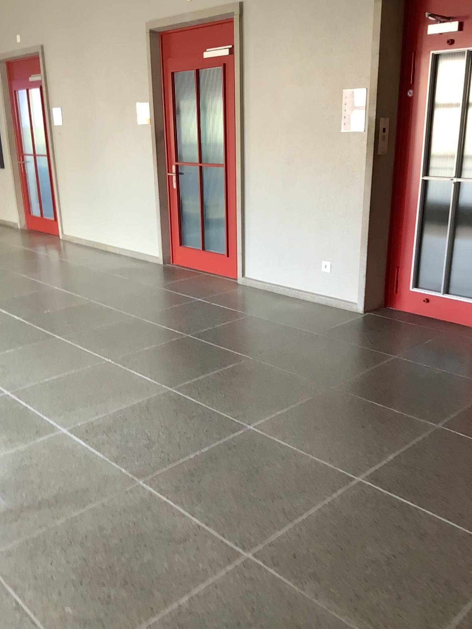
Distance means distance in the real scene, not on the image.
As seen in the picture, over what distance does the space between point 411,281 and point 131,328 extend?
7.42 feet

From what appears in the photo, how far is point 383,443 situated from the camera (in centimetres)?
290

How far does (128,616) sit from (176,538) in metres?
0.40

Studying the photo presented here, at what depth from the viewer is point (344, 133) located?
15.3 feet

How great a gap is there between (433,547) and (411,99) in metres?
3.36

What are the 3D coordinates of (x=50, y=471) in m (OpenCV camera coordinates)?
(-0.84, 0.71, 2.70)

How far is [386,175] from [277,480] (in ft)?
9.36

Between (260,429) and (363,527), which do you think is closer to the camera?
(363,527)

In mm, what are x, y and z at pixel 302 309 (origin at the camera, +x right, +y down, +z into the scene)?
(547, -42, 4941)

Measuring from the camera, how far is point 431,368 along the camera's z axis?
12.4 ft

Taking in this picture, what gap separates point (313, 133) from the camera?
482 cm

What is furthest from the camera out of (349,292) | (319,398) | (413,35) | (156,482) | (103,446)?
(349,292)

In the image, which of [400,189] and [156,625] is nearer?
[156,625]

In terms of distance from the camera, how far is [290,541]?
7.27 ft

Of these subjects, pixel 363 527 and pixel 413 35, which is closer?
pixel 363 527

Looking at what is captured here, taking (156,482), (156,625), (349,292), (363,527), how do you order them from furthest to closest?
1. (349,292)
2. (156,482)
3. (363,527)
4. (156,625)

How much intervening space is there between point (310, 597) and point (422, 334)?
9.20 ft

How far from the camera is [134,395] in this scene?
346cm

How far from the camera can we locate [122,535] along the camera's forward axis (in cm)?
226

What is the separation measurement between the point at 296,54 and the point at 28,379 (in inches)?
125

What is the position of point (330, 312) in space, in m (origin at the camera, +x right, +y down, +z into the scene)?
(0.77, -0.02, 4.89)

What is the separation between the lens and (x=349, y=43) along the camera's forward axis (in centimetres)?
449

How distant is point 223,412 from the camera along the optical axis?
3.24 meters
